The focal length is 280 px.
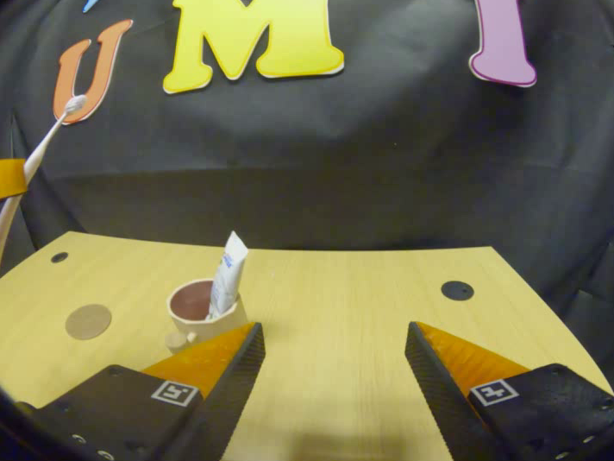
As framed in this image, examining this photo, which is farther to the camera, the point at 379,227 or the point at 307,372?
the point at 379,227

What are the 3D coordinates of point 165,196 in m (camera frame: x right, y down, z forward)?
(-0.301, -0.076, 0.527)

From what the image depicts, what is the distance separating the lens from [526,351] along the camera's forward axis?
0.242m

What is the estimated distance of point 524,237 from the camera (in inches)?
18.33

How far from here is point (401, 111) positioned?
1.269 ft

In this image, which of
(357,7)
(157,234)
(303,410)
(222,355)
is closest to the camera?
(222,355)

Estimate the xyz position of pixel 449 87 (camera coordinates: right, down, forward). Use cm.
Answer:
(23.0, -26.3, 35.1)

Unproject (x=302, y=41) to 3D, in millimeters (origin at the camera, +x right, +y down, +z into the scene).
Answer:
(-17, -356, 361)

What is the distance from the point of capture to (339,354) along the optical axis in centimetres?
30.3

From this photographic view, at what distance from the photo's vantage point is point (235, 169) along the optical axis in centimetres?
47.7

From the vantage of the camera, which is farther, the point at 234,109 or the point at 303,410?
the point at 234,109

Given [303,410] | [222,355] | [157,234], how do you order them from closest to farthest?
[222,355] < [303,410] < [157,234]

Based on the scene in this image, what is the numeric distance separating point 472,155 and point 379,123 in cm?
18.1

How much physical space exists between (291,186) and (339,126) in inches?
5.75

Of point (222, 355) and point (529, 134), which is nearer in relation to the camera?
point (222, 355)

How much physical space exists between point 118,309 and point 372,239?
48.8 centimetres

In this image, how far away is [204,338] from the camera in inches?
9.44

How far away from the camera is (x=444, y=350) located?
106 millimetres

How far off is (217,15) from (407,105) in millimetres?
412

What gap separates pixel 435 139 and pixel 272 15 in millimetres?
387

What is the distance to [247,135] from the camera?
0.447 metres

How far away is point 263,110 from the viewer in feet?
1.395

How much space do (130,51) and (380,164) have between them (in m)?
0.620
